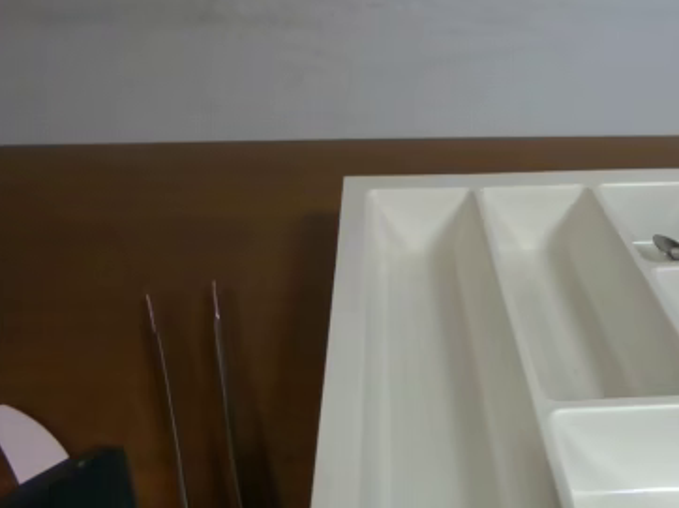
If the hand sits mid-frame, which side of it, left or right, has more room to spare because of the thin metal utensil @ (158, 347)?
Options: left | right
right
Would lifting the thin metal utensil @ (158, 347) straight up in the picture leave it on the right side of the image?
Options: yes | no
no
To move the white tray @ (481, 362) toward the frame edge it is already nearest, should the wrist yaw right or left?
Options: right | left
left
